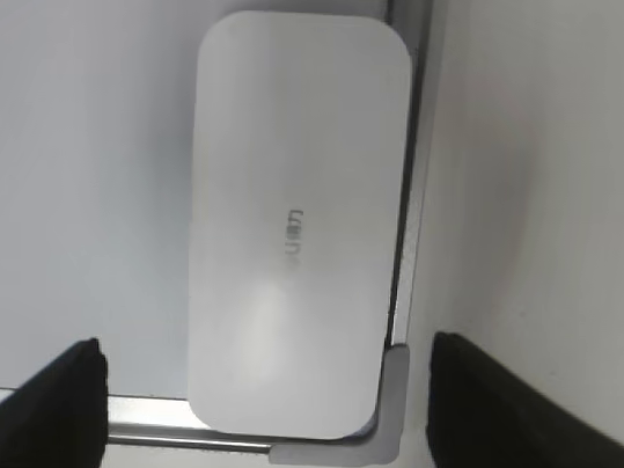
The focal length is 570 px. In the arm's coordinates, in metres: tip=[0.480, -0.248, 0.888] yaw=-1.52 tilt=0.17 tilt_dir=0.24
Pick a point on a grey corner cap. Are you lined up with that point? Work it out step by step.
Grey corner cap: pixel (375, 448)
Where the gripper would land: (268, 278)
Error right in the picture ~ 0.041 m
Error up in the picture ~ -0.070 m
Picture right, in the arm's axes = (cos(yaw), sin(yaw)) = (cos(-1.52), sin(-1.52)) = (0.051, -0.999)
Picture up, in the arm's axes = (-sin(yaw), cos(yaw)) = (0.999, 0.051)
Move = error right * picture right + error up * picture up = 0.041 * (0.051, -0.999) + (-0.070) * (0.999, 0.051) = (-0.068, -0.045) m
Target = tip + move = (0.480, -0.248) + (-0.068, -0.045) = (0.412, -0.293) m
Distance to move = sqrt((-0.068)**2 + (-0.045)**2) = 0.082 m
Lined up (within 0.02 m)? 0.082 >= 0.02, so no
